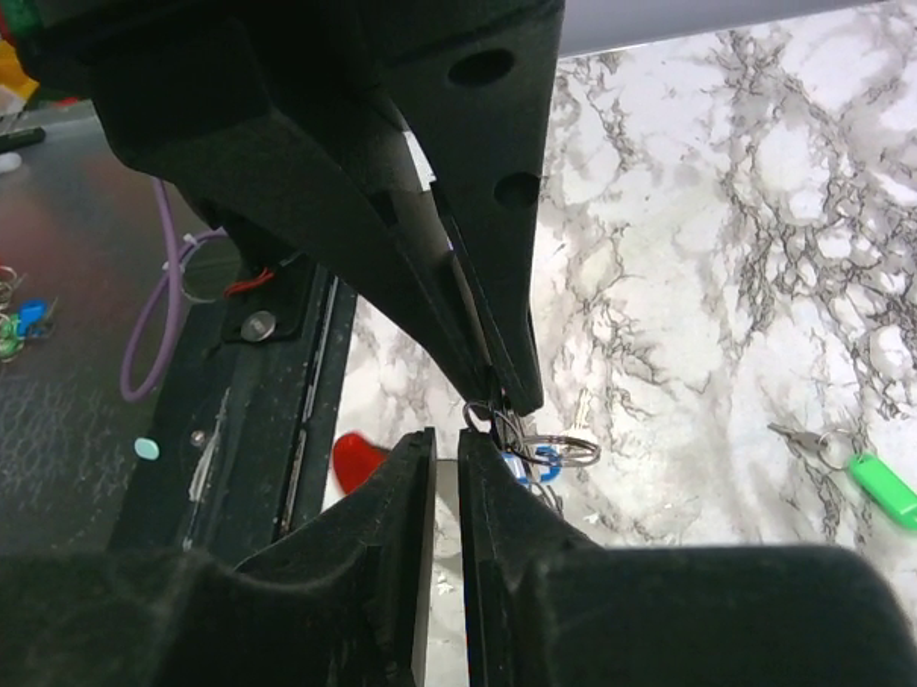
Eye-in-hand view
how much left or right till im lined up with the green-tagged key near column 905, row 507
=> right: 0.238 metres
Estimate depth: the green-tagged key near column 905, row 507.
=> around 0.313 metres
